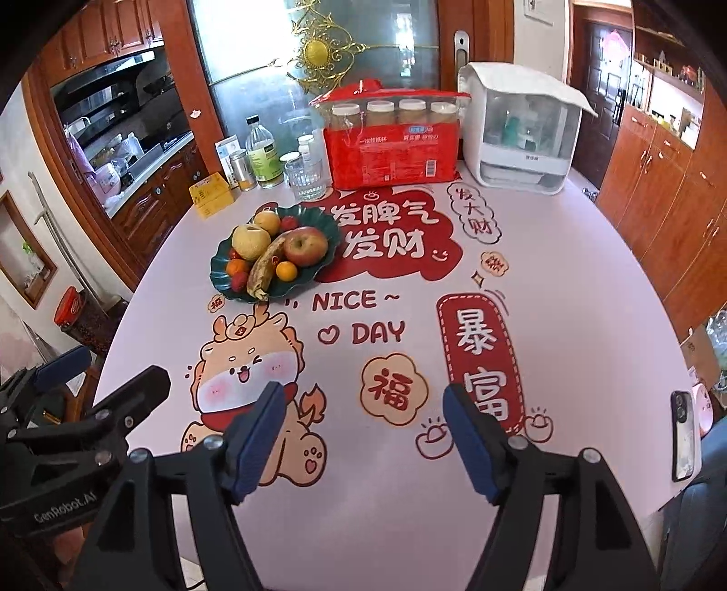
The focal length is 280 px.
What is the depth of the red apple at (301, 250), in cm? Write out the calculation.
Physical size ≈ 6.4 cm
Endpoints: (293, 263), (317, 229)
Apparent size = sqrt((317 - 293)^2 + (263 - 229)^2) = 42 px
Depth = focal length * physical size / apparent size = 280 * 6.4 / 42 = 42.7 cm
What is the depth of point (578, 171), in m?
1.956
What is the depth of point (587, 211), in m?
0.503
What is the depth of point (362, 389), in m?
0.324
